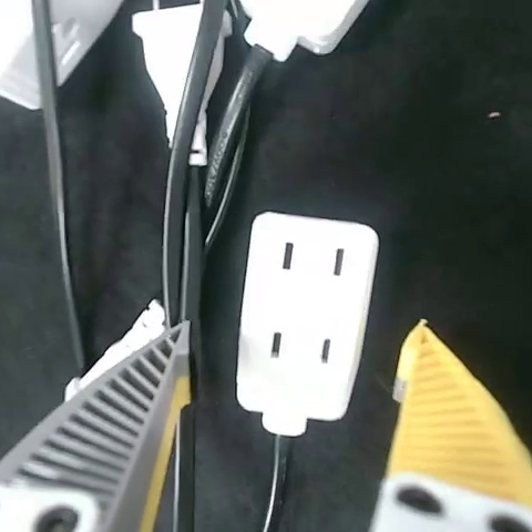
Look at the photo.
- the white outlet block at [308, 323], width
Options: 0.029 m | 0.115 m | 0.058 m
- 0.029 m
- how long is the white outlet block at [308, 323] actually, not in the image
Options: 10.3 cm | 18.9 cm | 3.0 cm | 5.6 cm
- 5.6 cm
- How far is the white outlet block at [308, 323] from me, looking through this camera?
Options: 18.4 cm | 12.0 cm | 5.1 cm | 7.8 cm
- 12.0 cm
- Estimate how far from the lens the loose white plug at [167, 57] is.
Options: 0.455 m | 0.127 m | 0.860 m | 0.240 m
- 0.127 m
